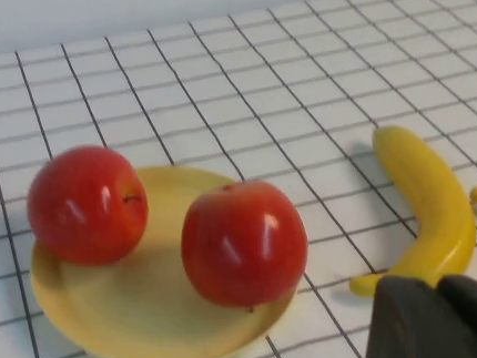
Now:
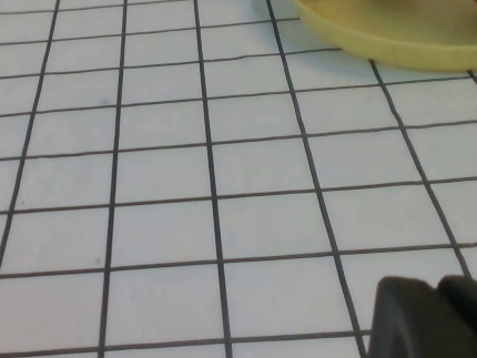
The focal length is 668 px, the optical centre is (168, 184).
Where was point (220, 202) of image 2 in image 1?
out of view
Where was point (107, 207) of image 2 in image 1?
out of view
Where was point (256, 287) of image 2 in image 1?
out of view
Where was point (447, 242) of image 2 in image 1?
out of view
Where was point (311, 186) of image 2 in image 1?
out of view
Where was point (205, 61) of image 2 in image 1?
out of view
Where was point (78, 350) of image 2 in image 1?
out of view
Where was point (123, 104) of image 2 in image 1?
out of view
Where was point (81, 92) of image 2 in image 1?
out of view
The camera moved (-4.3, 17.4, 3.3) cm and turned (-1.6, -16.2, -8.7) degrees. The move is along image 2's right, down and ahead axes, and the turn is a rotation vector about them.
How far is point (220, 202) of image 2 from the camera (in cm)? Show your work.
Same point in image 1: out of view, so can't triangulate
Depth ≈ 31.0 cm
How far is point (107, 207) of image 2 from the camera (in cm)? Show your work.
Same point in image 1: out of view, so can't triangulate
Depth ≈ 31.6 cm
